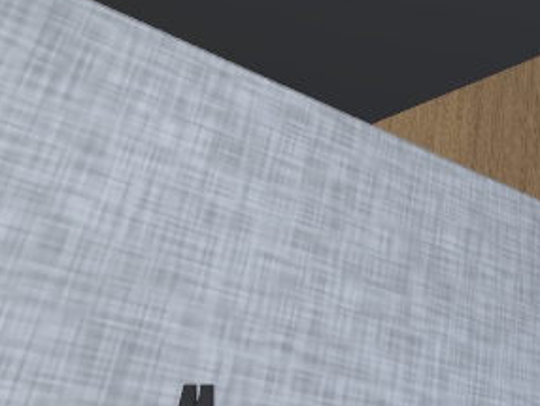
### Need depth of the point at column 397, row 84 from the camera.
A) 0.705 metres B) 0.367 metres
A

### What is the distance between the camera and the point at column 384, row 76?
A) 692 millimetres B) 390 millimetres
A

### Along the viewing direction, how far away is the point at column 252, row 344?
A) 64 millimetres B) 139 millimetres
B

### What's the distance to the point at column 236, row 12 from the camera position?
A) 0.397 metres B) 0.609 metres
B

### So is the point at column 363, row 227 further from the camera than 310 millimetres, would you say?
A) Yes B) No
B

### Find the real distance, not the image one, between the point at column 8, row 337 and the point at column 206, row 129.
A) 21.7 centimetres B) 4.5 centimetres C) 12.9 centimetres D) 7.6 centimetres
D

